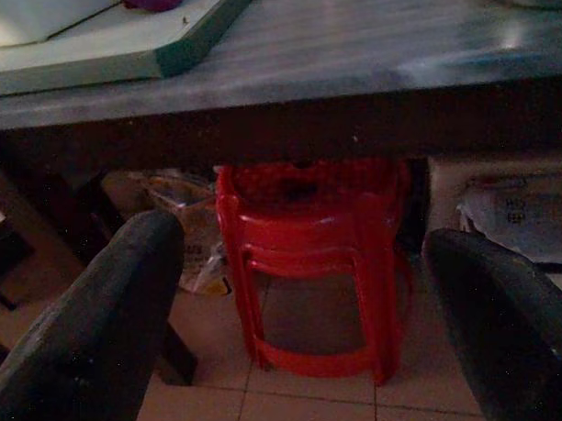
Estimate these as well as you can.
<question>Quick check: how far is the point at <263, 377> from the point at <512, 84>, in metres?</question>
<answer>0.791</answer>
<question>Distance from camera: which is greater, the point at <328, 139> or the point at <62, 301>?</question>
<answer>point at <328, 139></answer>
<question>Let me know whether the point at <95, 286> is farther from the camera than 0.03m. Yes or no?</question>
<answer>Yes.</answer>
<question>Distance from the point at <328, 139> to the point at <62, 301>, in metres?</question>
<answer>0.244</answer>
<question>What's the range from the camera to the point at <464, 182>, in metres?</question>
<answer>0.796</answer>
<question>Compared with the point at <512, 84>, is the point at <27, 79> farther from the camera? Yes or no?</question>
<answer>Yes.</answer>
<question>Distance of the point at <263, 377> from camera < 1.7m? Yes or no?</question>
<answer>Yes.</answer>
